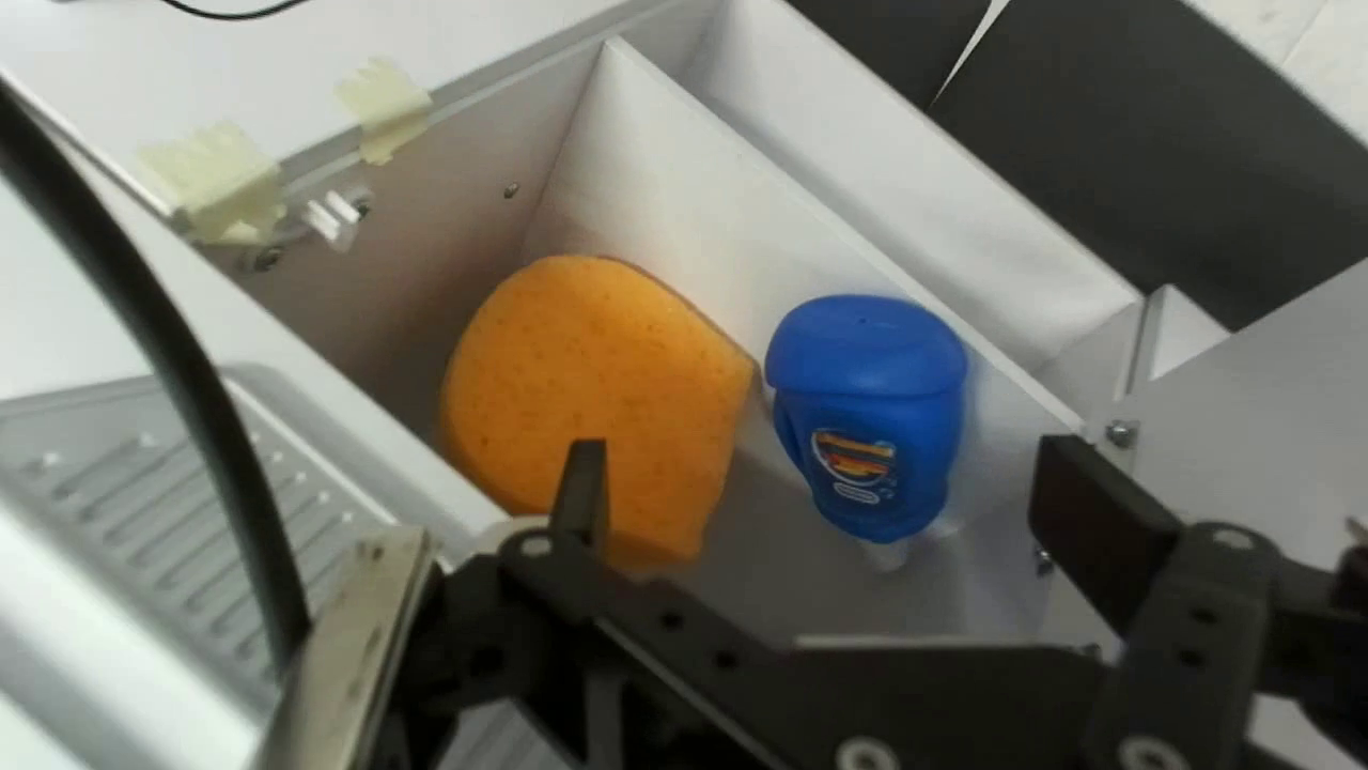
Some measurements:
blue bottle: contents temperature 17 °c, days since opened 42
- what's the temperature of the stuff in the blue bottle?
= 17 °c
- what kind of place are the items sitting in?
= they're inside an open white drawer-like compartment with a divider.
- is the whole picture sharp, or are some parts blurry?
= it's a bit soft overall, and the gripper up close is blurry.
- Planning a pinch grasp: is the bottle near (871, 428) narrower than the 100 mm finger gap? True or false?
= true
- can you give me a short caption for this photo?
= a robot gripper reaches toward an orange sponge and a blue bottle in an open compartment.
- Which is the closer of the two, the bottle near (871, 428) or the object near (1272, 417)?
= object near (1272, 417)
